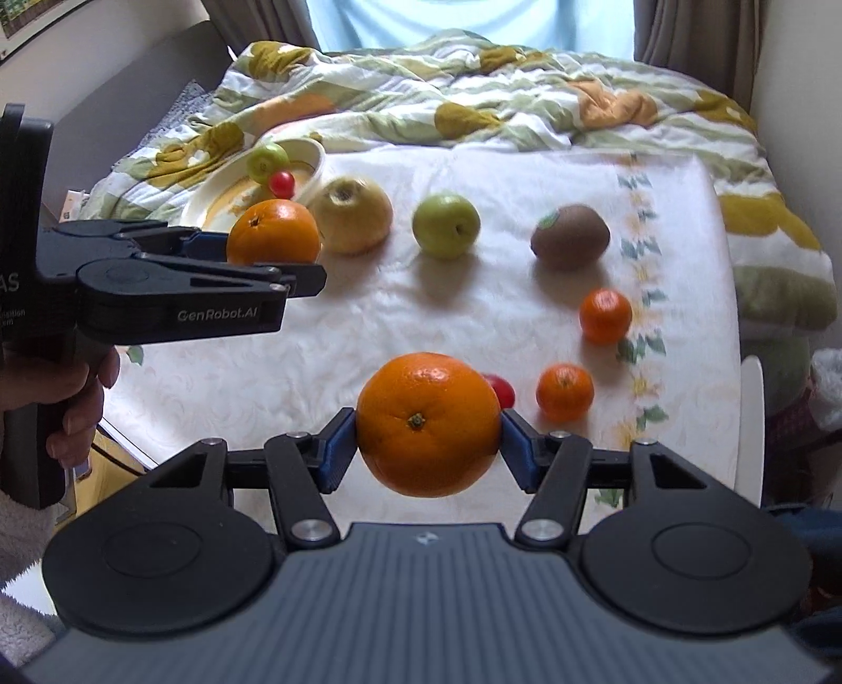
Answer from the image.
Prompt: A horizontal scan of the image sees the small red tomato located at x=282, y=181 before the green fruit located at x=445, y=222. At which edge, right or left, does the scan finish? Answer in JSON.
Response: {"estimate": "right"}

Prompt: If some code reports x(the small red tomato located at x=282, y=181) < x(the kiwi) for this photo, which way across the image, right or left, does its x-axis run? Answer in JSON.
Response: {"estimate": "right"}

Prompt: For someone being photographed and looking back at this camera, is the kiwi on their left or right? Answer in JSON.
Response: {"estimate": "left"}

